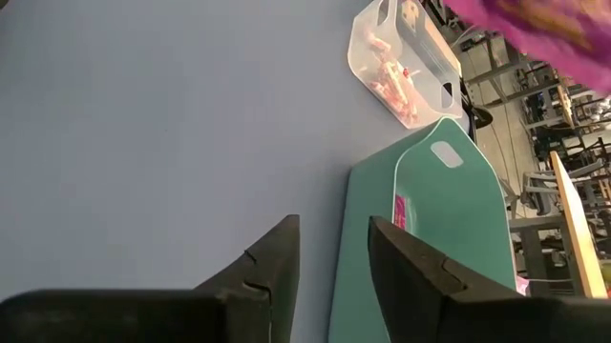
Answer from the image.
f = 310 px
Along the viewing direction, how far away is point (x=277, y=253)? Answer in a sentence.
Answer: Its depth is about 0.07 meters.
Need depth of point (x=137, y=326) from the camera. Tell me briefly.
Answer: About 0.04 meters.
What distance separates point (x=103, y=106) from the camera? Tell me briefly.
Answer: Close to 0.20 meters.
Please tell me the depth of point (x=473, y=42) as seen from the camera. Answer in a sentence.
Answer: It's roughly 3.91 meters from the lens.
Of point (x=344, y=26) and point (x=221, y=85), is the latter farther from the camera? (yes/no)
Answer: no
